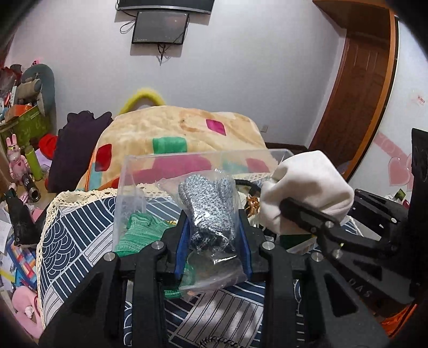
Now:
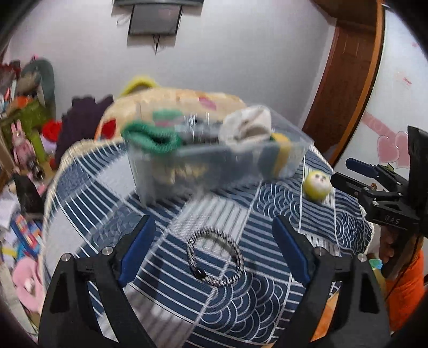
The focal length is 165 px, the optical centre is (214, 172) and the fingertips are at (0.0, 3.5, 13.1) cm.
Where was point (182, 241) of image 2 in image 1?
[191, 343]
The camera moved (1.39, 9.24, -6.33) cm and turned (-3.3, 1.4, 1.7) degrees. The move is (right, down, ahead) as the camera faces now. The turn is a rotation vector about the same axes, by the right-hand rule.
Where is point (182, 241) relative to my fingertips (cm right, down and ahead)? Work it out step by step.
Match in image 1: (191, 343)
Lens distortion: too large to triangulate
Depth by eye ≈ 16.4 cm
Right of the camera ≈ -3.4 cm
Down from the camera ≈ 7.4 cm
Offset = (right, down, depth) − fingertips = (-3.4, 7.4, 16.4) − (0.0, 3.5, 13.1) = (-3.4, 3.9, 3.3) cm
Is that point where the fingertips would close? no
